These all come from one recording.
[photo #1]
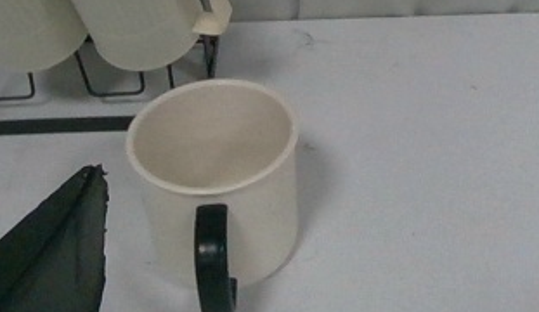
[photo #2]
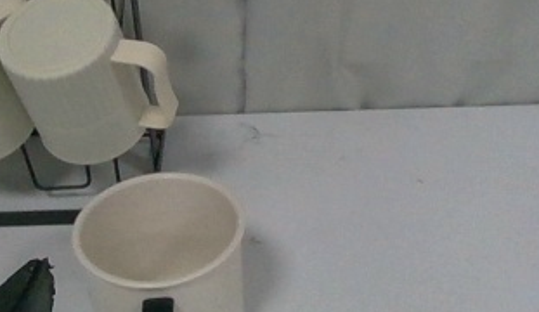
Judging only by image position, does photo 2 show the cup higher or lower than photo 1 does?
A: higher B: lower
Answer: B
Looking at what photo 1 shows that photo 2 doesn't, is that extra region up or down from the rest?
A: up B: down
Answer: B
